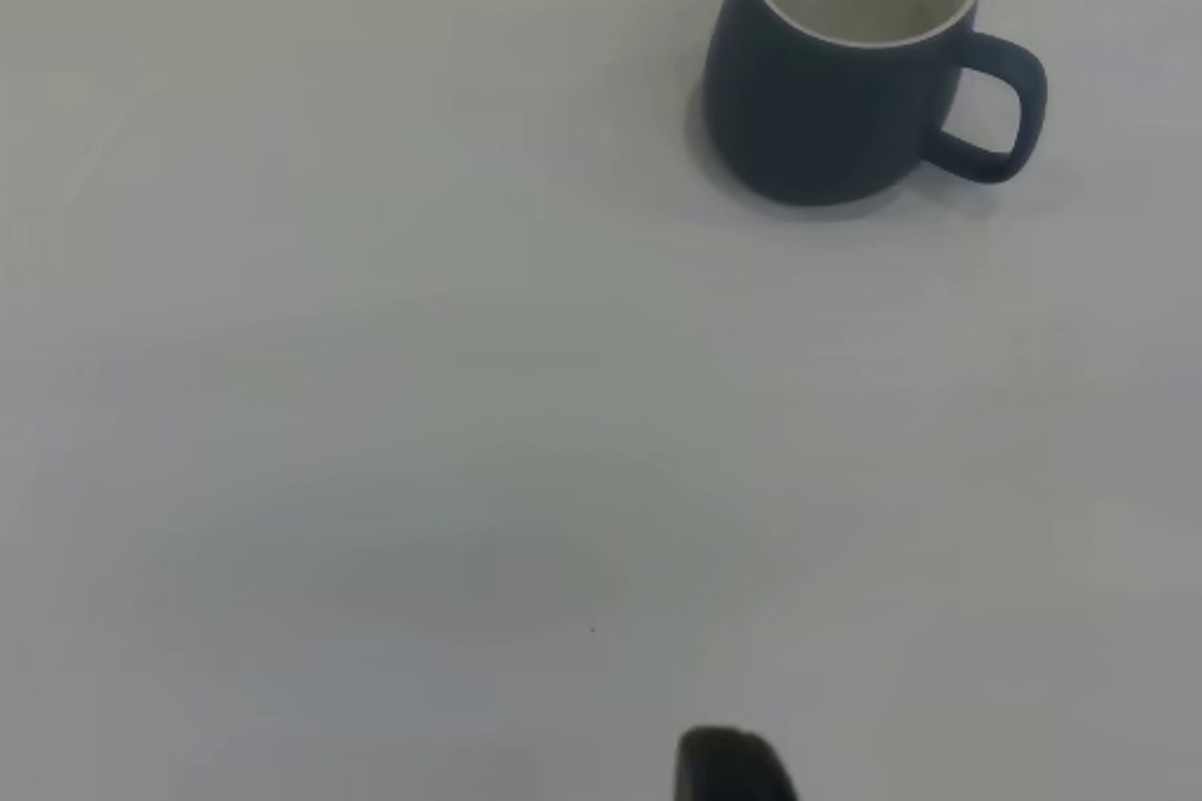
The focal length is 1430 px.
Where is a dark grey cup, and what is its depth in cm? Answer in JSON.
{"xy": [842, 66], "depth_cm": 44.1}
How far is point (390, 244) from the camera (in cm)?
50.7
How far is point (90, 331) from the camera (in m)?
0.491
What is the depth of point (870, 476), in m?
0.470
